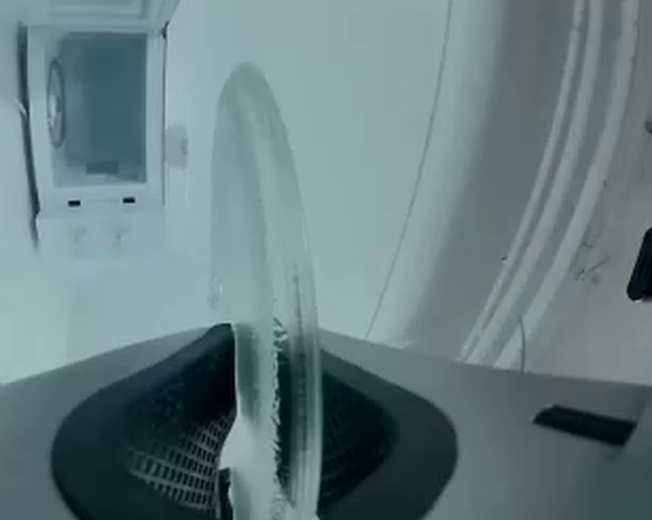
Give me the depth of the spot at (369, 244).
I'd say 4.8 ft.
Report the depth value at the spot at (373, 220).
The spot at (373, 220) sits about 4.6 ft away.
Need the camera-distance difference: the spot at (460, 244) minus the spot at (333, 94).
Depth difference is 3.2 ft.
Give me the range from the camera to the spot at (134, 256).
Roughly 1.8 ft from the viewpoint.
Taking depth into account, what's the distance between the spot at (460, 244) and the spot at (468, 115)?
It comes to 2.5 ft.
